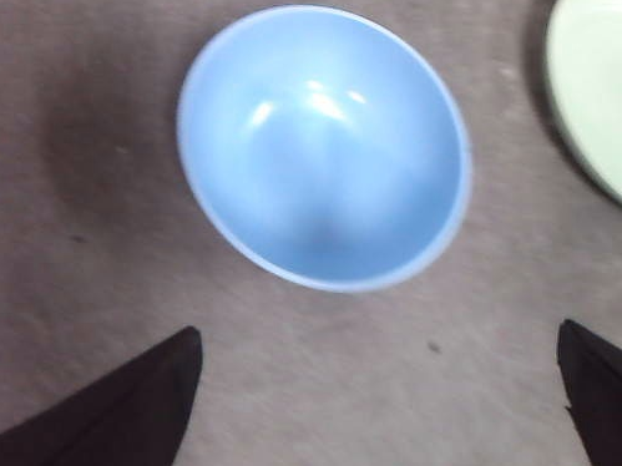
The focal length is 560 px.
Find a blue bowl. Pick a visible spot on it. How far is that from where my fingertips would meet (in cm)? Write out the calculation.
Where the fingertips would meet: pixel (386, 339), depth ≈ 12.3 cm
Blue bowl: pixel (324, 147), depth ≈ 30.6 cm
Ahead = object depth − fingertip depth = 30.6 − 12.3 = 18.3 cm
Right of the fingertips ≈ -3.2 cm
Down from the fingertips ≈ -6.0 cm
Total distance = √(ahead² + right² + down²) = √(18.3² + (-3.2)² + (-6.0)²) = 19.5 cm
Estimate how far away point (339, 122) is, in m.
0.310
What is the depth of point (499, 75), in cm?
37.7
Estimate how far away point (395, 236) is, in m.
0.282
